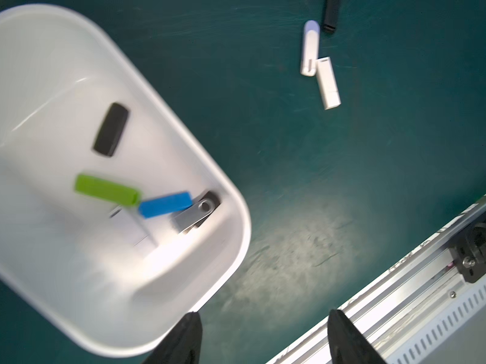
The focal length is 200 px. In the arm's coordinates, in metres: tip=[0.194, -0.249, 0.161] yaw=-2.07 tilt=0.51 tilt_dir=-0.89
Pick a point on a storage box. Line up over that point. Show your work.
Storage box: pixel (40, 79)
Where the gripper would land: (247, 253)
Offset right in the image ≈ -0.167 m
Offset up in the image ≈ 0.138 m
Image right, in the arm's axes = (cos(yaw), sin(yaw)) = (cos(-2.07), sin(-2.07)) = (-0.479, -0.878)
Image up, in the arm's axes = (-sin(yaw), cos(yaw)) = (0.878, -0.479)
Move = offset right × image right + offset up × image up = -0.167 × (-0.479, -0.878) + 0.138 × (0.878, -0.479) = (0.201, 0.081) m
Target = tip + move = (0.194, -0.249) + (0.201, 0.081) = (0.395, -0.168) m
Distance to move = √(0.201² + 0.081²) = 0.217 m
Lined up already (within 0.02 m)? 0.217 ≥ 0.02, so no
